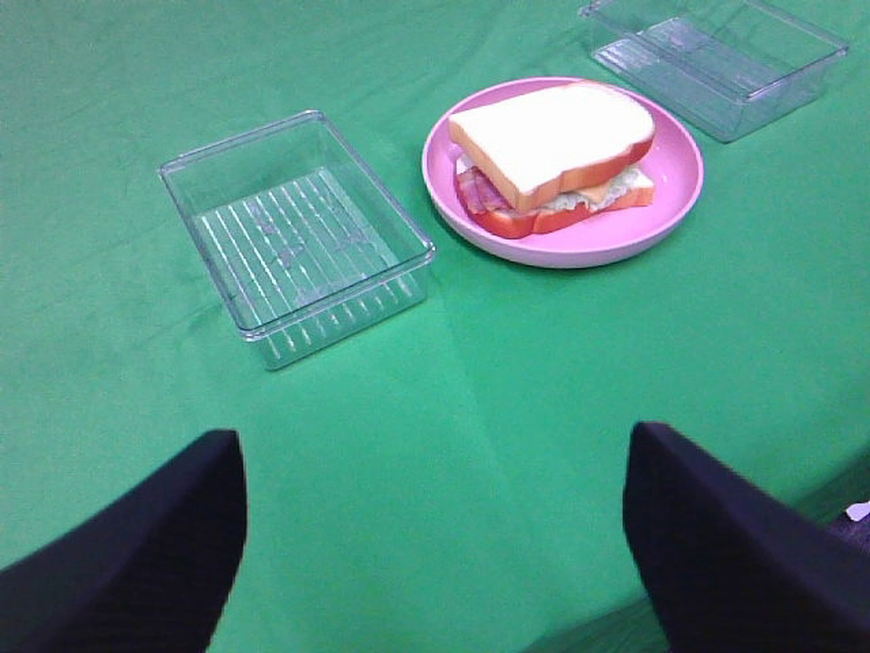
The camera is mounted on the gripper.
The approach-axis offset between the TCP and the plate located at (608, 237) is 37.4cm.
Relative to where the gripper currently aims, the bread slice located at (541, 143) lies 8.5cm to the right and 0.3cm up.
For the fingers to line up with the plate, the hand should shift 13.5cm to the right.
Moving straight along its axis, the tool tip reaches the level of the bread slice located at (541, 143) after 39.5cm.
